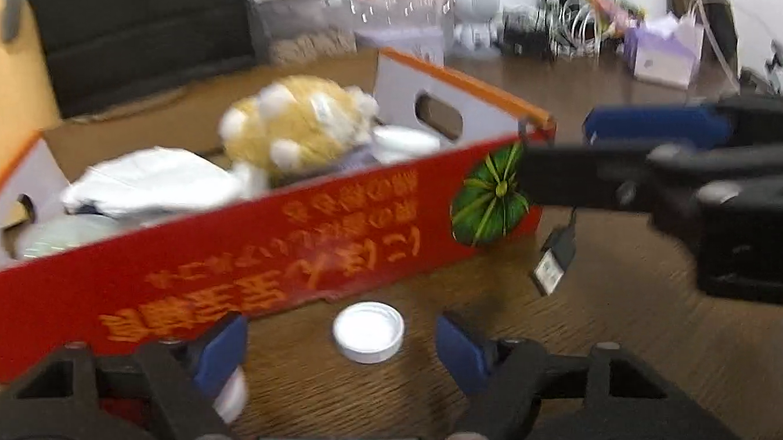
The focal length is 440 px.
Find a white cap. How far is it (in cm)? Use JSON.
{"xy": [369, 331], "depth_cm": 18.3}
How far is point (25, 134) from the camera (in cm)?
30.4
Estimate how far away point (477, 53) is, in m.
0.64
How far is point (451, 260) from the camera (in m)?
0.22
